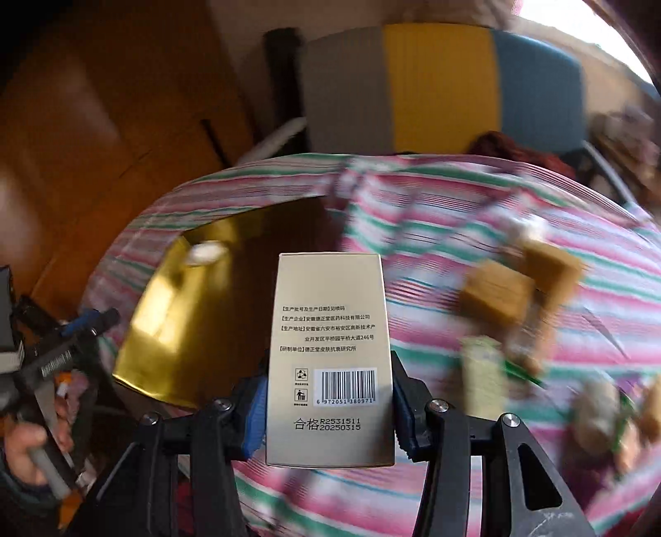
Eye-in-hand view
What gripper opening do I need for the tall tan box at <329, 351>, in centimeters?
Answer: That'd be about 5.0 cm.
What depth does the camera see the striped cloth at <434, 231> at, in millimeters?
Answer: I'd say 312 mm.
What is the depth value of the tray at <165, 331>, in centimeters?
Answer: 32.7 cm, roughly.
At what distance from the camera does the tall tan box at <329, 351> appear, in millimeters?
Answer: Looks like 100 mm.
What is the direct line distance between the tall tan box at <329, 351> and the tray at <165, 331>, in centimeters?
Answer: 33.8 cm or so.
